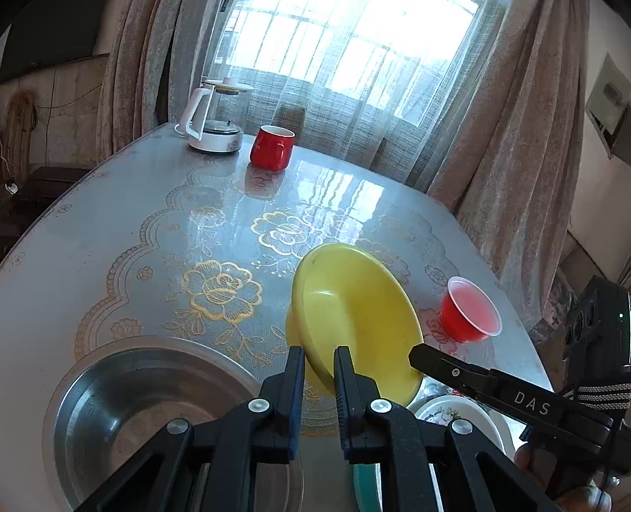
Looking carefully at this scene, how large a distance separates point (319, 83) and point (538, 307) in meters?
1.62

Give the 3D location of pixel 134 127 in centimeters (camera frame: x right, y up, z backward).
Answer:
(-75.2, 56.8, -83.5)

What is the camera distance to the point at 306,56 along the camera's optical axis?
0.83m

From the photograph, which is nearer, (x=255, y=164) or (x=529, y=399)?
(x=529, y=399)

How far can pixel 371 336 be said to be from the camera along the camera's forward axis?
0.18 m

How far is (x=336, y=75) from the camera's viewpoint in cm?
87.1

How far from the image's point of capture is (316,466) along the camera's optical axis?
0.553ft

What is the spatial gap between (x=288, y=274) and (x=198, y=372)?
190 mm

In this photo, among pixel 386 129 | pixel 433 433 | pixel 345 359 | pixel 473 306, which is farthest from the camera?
pixel 386 129

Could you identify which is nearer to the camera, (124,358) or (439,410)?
(124,358)

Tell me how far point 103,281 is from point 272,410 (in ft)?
0.89

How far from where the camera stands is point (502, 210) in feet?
2.79

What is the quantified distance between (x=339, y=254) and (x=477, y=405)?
9.12 inches

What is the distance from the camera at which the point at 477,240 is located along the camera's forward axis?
0.91 metres

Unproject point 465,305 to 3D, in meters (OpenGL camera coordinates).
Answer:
(0.249, -0.077, -0.387)

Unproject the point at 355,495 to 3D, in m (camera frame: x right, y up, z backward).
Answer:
(0.034, -0.199, -0.153)

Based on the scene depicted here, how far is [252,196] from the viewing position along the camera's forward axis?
0.46 meters

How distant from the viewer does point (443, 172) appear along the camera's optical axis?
3.092 feet

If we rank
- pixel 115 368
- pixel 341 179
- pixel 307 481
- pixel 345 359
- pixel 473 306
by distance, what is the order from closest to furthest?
1. pixel 345 359
2. pixel 115 368
3. pixel 307 481
4. pixel 473 306
5. pixel 341 179

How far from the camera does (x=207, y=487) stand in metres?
0.04

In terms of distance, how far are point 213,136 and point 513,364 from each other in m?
0.75

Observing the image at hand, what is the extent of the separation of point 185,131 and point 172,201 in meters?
0.20

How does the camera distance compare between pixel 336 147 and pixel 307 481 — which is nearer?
pixel 307 481
